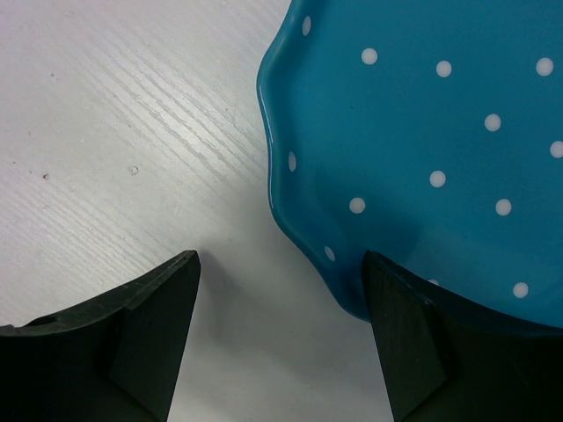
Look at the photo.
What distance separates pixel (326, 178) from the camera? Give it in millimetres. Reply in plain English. Measured from the camera, pixel (326, 178) is 147 mm away.
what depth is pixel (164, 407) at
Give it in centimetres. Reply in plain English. The range from the camera to pixel (164, 407) is 10.9 cm.
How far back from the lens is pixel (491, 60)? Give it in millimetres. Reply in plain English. Pixel (491, 60) lies at roughly 148 mm from the camera.
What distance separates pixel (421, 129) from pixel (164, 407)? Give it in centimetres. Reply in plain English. Pixel (421, 129) and pixel (164, 407) sit about 14.4 cm from each other.
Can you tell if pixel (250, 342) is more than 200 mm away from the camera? no
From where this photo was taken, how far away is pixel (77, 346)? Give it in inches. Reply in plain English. The estimated depth of pixel (77, 346) from the camera is 2.5 in.
